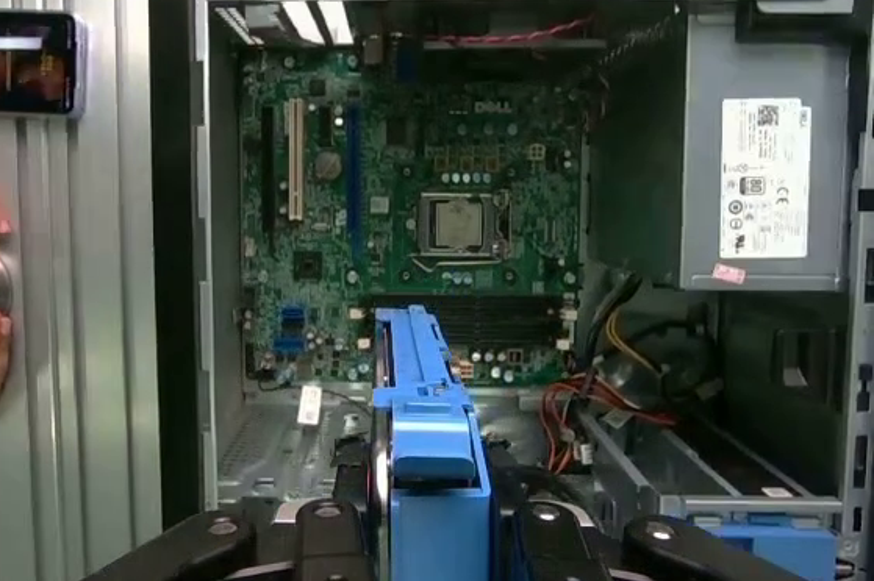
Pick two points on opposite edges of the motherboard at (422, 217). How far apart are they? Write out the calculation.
True span ≈ 24.4 cm
Endpoints: (243, 213), (579, 221)
Apparent span = √((579 − 243)² + (221 − 213)²) = 336 px
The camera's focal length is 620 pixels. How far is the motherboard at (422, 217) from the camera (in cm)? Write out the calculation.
Distance from the camera = focal length × true span ÷ apparent span = 620 × 24.4 ÷ 336 = 45.0 cm
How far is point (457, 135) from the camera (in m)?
0.443
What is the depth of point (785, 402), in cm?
36.6
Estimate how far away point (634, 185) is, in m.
0.369
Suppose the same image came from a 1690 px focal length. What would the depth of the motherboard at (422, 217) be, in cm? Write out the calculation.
Distance from the camera = focal length × true span ÷ apparent span = 1690 × 24.4 ÷ 336 = 122.7 cm
